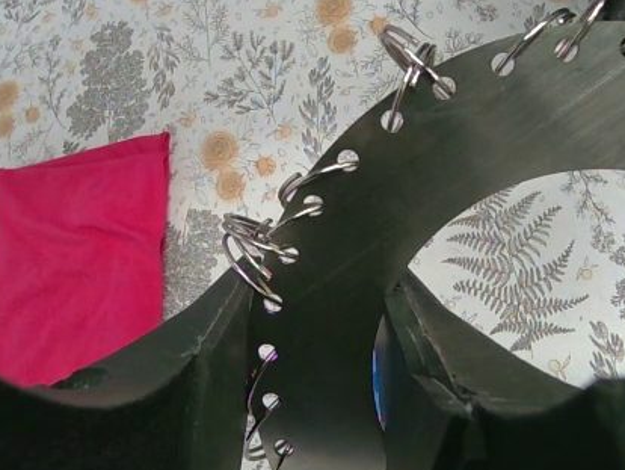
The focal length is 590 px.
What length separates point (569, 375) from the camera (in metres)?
0.430

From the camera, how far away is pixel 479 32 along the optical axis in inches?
20.35

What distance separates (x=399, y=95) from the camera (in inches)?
4.27

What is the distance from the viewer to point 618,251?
1.436ft

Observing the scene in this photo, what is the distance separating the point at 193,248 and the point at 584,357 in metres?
0.344

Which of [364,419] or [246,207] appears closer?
[364,419]

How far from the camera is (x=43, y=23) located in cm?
69.9

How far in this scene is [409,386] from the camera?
90 mm

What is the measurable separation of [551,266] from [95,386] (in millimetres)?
434

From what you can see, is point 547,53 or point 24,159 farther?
point 24,159

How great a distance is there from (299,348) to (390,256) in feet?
0.090

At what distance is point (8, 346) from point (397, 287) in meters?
0.556

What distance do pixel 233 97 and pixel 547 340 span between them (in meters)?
0.365

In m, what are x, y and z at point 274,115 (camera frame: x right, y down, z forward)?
(-0.037, -0.115, 0.563)

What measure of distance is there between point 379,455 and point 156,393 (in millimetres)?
74

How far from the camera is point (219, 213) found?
1.825 feet

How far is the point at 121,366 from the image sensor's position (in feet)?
0.268

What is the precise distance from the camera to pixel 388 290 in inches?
4.66

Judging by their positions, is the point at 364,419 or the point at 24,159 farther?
the point at 24,159

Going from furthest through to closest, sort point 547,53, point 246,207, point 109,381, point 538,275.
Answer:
point 246,207 → point 538,275 → point 547,53 → point 109,381

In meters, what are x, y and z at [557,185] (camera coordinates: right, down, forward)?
(0.197, -0.040, 0.463)

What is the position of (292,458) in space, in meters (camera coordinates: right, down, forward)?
(-0.004, 0.048, 0.130)

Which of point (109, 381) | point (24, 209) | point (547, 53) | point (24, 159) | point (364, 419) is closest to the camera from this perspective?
point (109, 381)
